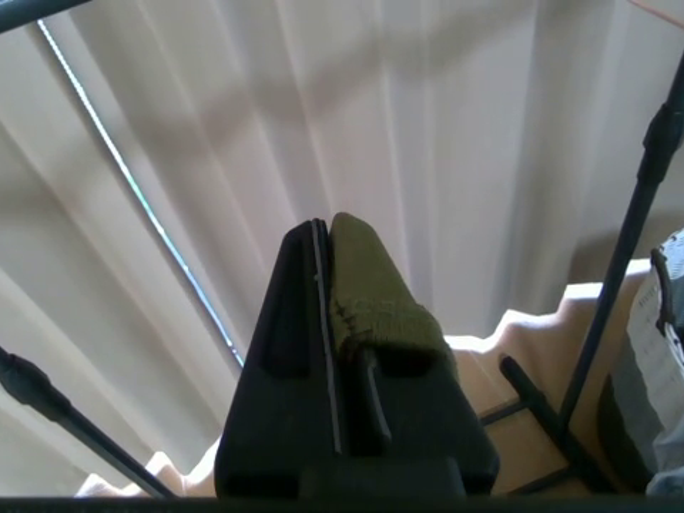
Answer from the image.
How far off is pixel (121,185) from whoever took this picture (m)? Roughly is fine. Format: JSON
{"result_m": 0.60}

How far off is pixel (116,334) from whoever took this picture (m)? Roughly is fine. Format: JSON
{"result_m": 0.80}

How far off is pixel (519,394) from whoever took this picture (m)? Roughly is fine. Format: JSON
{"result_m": 1.15}

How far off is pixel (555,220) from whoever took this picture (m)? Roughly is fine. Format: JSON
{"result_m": 1.01}

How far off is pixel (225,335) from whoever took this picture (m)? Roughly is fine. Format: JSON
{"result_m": 0.88}

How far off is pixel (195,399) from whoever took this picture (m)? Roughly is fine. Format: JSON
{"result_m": 1.04}

